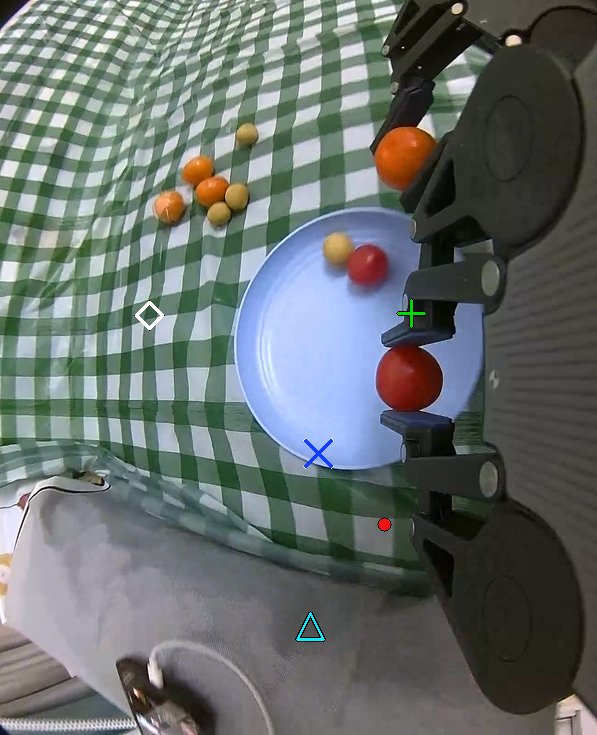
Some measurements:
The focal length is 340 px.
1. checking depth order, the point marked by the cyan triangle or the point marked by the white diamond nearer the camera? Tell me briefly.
The point marked by the cyan triangle is closest.
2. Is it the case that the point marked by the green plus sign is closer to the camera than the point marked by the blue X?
Yes.
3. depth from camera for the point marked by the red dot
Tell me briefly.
Roughly 8.9 inches.
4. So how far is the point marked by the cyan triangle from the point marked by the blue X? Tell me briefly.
roughly 4.9 inches
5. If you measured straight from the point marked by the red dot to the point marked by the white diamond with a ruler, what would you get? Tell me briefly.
Looks like 13.2 inches.
